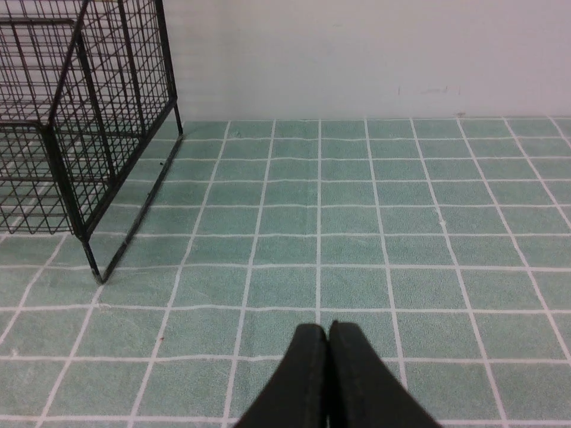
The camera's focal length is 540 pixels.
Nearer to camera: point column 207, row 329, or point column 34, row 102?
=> point column 207, row 329
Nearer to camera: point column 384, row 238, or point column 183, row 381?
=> point column 183, row 381
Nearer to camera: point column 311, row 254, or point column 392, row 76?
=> point column 311, row 254
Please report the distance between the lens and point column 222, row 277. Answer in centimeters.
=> 41.0 centimetres
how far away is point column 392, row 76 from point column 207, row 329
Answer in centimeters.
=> 38.4 centimetres
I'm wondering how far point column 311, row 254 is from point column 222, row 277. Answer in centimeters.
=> 7.3 centimetres
